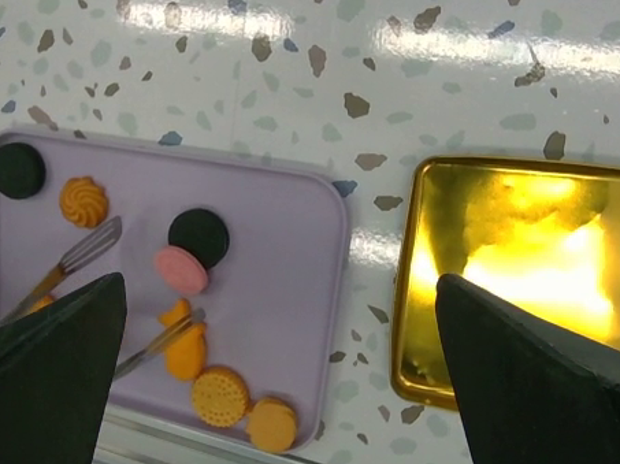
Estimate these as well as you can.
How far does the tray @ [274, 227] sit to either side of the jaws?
About 0.006 meters to the left.

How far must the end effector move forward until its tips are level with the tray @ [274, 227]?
0.166 meters ahead.

